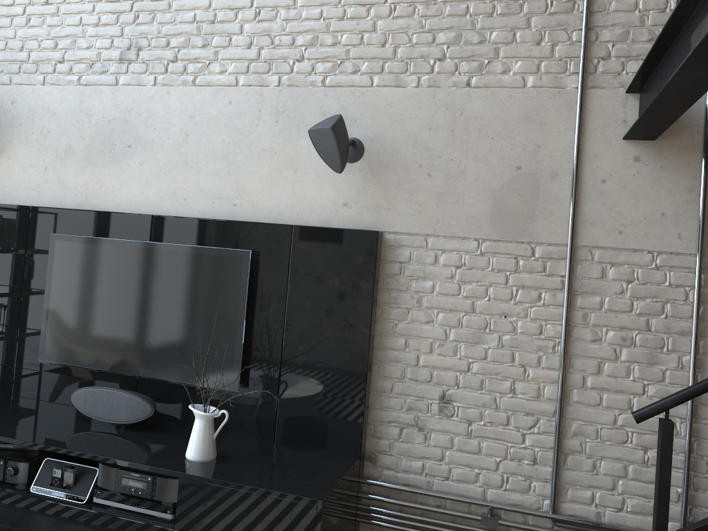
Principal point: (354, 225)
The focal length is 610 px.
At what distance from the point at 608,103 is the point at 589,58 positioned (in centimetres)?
25

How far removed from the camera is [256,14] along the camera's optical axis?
357cm

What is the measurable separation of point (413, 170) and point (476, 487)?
165 cm

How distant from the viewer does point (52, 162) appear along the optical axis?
12.8 ft

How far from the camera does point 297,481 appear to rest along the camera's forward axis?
9.07 feet

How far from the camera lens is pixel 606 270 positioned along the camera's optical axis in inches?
118

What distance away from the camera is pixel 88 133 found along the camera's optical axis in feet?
12.6

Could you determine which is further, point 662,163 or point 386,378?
point 386,378

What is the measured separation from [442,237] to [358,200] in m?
0.50

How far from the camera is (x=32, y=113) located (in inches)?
156

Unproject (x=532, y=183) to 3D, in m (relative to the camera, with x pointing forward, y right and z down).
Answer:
(3.09, 0.90, -0.21)

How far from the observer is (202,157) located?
3603 millimetres

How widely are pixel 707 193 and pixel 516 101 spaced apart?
3.26 feet

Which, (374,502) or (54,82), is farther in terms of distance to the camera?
(54,82)

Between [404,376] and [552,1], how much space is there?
6.81 ft

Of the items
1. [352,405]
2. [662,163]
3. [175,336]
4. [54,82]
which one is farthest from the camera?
[54,82]

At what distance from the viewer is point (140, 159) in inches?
146

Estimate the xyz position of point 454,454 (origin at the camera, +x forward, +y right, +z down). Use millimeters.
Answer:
(3122, 513, 1168)

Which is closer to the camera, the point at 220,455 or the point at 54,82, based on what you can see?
the point at 220,455

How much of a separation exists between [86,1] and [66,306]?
1.93 m

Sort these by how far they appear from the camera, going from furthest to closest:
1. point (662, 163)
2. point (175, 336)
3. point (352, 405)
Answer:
point (175, 336) → point (352, 405) → point (662, 163)

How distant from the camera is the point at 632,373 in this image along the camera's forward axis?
9.59ft

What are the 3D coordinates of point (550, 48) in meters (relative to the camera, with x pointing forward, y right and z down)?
(3.11, 1.00, -0.90)
